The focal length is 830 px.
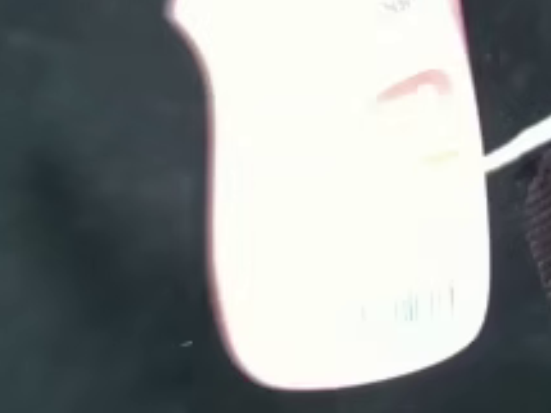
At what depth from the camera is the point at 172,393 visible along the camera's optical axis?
187 millimetres

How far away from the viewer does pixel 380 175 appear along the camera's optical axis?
15.0cm

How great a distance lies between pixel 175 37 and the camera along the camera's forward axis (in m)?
0.158

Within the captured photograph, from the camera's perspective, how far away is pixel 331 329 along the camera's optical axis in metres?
0.161

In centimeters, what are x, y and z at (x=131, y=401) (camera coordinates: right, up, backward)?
(-3.3, -4.5, -18.6)

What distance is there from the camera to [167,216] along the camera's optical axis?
171 millimetres

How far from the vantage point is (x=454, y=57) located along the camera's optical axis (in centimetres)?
14.6

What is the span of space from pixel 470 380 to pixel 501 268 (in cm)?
3.0

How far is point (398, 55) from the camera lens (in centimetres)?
14.2

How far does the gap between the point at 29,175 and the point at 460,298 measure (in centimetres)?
8.7

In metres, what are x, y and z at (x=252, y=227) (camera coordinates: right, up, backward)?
(-0.005, -0.004, -0.147)

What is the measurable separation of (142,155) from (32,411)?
0.065 m

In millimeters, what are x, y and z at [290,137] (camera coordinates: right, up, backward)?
(2, 12, -142)

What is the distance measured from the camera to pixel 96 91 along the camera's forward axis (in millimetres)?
158

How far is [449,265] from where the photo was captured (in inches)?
6.32

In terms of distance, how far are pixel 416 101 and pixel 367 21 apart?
0.017 metres

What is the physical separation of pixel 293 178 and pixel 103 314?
5.7cm

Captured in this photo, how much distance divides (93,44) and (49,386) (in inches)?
3.01
